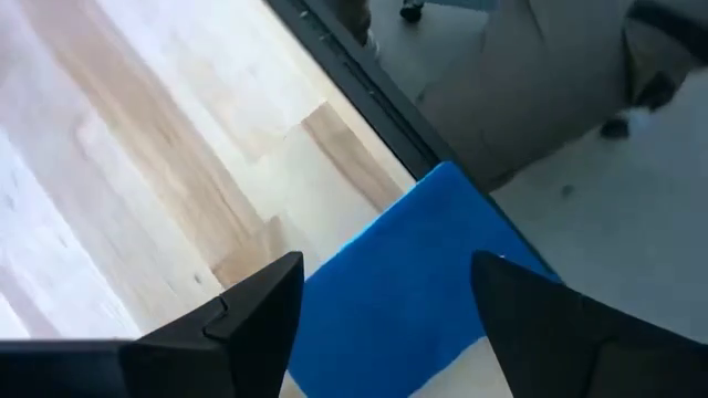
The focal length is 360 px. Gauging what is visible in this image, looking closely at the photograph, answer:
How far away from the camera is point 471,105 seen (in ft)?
1.225

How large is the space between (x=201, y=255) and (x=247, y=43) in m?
0.101

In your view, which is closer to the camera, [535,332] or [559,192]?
[535,332]

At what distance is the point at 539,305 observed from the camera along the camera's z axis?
0.241 ft

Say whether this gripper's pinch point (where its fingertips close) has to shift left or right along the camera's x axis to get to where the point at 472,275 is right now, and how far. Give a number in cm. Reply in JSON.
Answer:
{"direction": "right", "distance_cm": 2.5}

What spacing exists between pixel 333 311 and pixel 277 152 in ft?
0.244

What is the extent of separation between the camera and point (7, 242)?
17.2 cm

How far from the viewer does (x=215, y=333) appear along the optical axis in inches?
2.33

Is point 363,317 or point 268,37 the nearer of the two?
point 363,317

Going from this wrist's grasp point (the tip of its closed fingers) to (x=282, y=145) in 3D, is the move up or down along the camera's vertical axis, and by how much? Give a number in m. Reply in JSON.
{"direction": "up", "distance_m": 0.045}

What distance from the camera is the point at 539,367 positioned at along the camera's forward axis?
74 mm

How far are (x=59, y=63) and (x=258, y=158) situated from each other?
0.376 feet

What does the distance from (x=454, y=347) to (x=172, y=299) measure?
126mm

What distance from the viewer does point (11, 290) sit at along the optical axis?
6.68 inches

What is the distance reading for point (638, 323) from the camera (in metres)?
0.064

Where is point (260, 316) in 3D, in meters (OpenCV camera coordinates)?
(-0.019, 0.023, 0.070)

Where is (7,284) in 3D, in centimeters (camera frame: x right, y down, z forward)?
(-16.8, 4.0, 17.0)

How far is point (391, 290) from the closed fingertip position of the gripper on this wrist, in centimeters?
3.6

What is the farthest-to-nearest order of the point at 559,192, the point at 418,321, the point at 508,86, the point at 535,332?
1. the point at 559,192
2. the point at 508,86
3. the point at 418,321
4. the point at 535,332

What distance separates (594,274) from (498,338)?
0.944m

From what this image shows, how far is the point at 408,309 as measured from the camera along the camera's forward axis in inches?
5.58

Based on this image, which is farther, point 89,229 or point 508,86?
point 508,86

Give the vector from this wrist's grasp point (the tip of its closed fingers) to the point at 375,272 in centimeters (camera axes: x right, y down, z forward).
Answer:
(-0.3, 0.9, 3.3)

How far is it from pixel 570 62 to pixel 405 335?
1.081 ft

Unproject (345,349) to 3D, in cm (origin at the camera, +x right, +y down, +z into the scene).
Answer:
(-0.5, 5.9, 14.3)

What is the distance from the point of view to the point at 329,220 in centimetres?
15.9

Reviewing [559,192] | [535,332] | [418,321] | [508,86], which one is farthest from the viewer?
[559,192]
